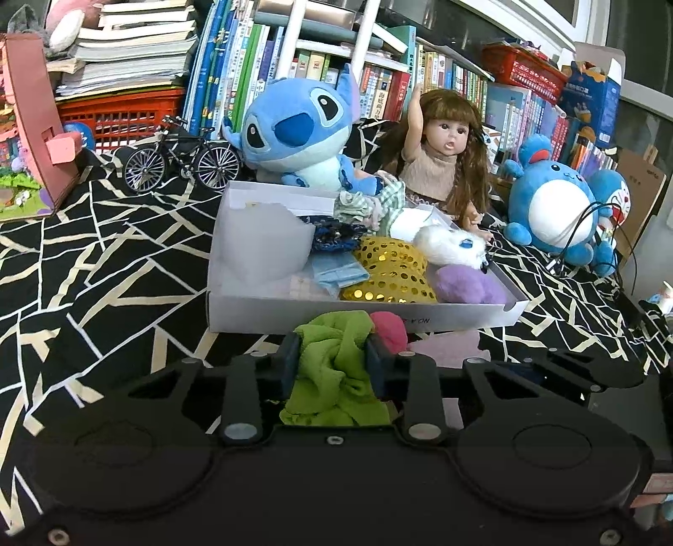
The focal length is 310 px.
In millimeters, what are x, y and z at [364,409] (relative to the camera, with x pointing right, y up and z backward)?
(13, -65, -130)

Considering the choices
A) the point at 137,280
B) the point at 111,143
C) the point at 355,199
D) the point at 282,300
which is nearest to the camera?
the point at 282,300

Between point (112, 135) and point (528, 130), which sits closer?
point (112, 135)

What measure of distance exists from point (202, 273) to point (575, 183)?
2.076 feet

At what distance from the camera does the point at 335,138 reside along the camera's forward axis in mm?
373

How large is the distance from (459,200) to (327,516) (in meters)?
0.50

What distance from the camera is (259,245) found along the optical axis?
254 millimetres

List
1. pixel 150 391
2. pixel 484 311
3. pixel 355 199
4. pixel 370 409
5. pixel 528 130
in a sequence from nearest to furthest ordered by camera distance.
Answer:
pixel 150 391
pixel 370 409
pixel 484 311
pixel 355 199
pixel 528 130

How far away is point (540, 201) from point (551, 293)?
0.19 metres

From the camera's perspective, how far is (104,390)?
0.14 meters

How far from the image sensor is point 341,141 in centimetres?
38.3

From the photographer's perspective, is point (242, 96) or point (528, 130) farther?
point (528, 130)

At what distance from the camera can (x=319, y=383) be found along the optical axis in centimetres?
12.7

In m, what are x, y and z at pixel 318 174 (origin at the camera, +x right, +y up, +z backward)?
(-0.021, 0.118, -0.397)

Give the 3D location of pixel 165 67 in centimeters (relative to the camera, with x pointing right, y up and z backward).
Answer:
(-23.1, 27.0, -32.0)

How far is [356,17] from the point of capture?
1.327ft

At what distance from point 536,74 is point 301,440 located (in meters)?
0.83

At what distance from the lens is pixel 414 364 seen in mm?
93

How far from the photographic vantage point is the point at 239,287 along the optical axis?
0.789 feet

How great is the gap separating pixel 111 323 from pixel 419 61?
622 millimetres

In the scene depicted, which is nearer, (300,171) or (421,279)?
(421,279)

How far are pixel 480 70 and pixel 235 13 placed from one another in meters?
0.49

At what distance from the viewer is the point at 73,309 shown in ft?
0.57
